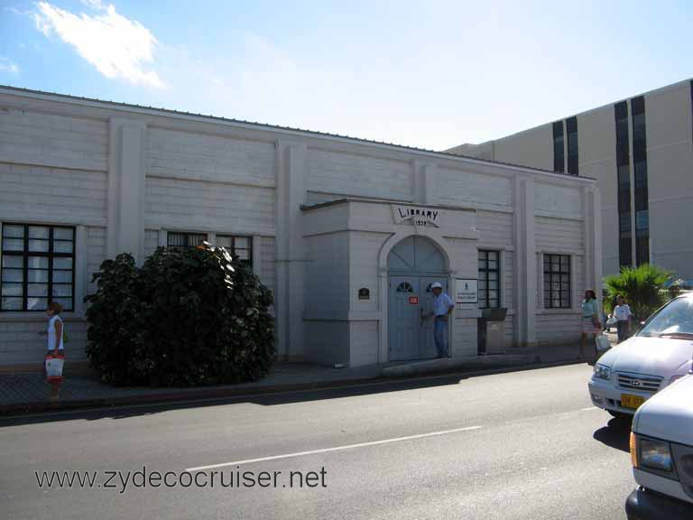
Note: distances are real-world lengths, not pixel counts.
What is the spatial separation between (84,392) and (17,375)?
2.78 m

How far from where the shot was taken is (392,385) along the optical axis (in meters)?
13.4

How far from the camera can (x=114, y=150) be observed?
15.3m

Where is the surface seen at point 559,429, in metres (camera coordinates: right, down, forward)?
(2.59, 2.06, 8.19)

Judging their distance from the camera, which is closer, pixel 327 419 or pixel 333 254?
pixel 327 419

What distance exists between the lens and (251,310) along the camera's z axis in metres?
13.4

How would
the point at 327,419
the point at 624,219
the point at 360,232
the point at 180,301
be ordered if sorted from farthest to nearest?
the point at 624,219 → the point at 360,232 → the point at 180,301 → the point at 327,419

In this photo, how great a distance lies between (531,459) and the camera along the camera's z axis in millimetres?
6727

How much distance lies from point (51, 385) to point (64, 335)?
33.7 inches

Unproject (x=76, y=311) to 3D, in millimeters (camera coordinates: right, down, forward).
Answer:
(-5903, 1114, 14688)

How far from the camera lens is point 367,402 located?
36.0ft

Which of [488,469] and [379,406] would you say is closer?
[488,469]

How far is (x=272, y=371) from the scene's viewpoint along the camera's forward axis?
15.1m

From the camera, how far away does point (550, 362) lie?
17.0 meters

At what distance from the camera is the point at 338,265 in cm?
1633

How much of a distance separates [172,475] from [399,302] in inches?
437

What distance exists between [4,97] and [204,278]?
5923 mm

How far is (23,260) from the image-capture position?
47.1 feet

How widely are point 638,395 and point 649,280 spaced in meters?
17.1

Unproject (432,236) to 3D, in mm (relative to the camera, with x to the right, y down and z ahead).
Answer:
(2225, -617, 17359)

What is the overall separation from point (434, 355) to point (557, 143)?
43219 mm

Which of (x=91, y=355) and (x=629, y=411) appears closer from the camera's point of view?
(x=629, y=411)

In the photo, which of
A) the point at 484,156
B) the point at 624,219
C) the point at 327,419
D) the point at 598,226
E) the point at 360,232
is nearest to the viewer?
the point at 327,419
